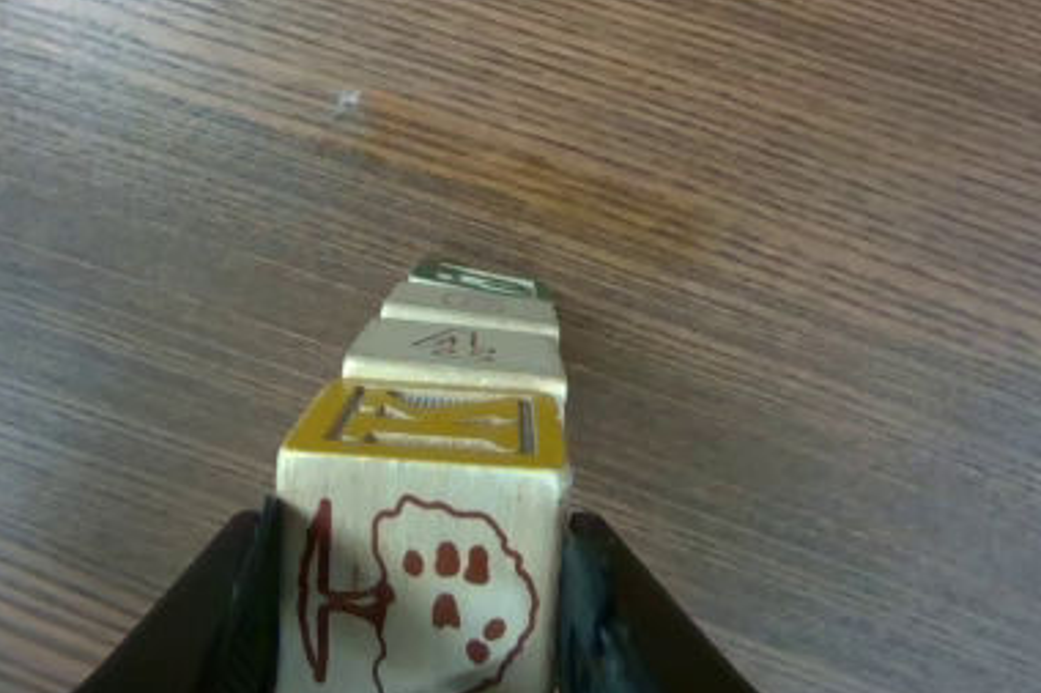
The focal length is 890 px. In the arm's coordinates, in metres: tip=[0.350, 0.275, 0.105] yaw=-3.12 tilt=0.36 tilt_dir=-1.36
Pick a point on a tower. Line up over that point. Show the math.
Tower: at (453, 357)
Where the gripper would land: (420, 556)
Error right in the picture ~ 0.002 m
Error up in the picture ~ 0.015 m
Picture right, in the arm's axes = (cos(yaw), sin(yaw)) = (cos(-3.12), sin(-3.12)) = (-1.000, -0.022)
Picture up, in the arm's axes = (-sin(yaw), cos(yaw)) = (0.022, -1.000)
Move = error right * picture right + error up * picture up = 0.002 * (-1.000, -0.022) + 0.015 * (0.022, -1.000) = (-0.002, -0.015) m
New position = tip + move = (0.350, 0.275) + (-0.002, -0.015) = (0.348, 0.260) m
Distance to move = sqrt((-0.002)**2 + (-0.015)**2) = 0.015 m
Lined up to begin with (within 0.02 m)? 0.015 < 0.02, so yes
